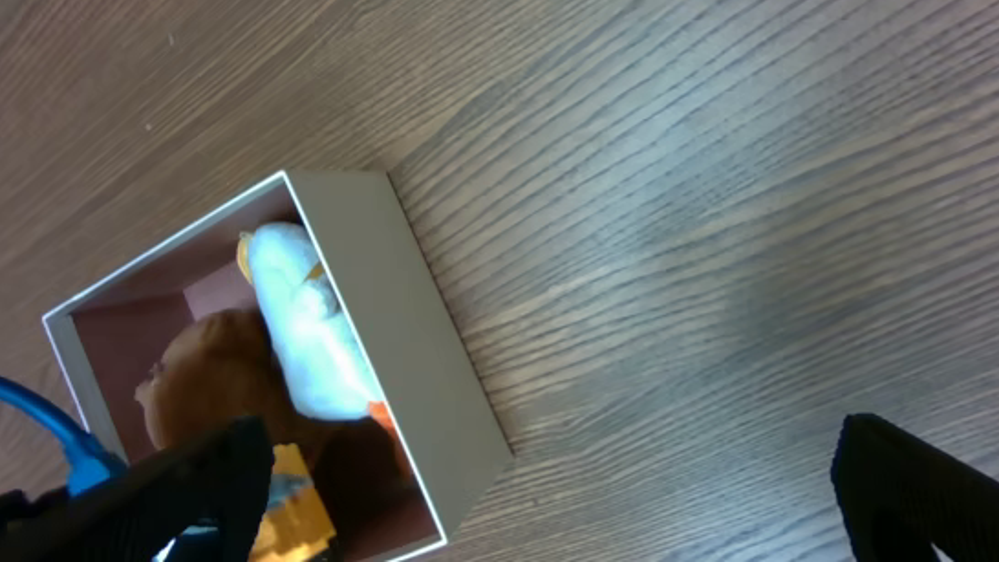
The gripper needs to line up with the box at (x=112, y=326); what side-to-side move does that take (millimetres)? Answer: The arm's lateral step to align the jaws with the box at (x=112, y=326) is 272 mm to the left.
Please estimate how far the box at (x=112, y=326) lies ahead of the gripper tips along its pointing axis. I need it in millimetres. Answer: To be level with the box at (x=112, y=326), the gripper must still advance 236 mm.
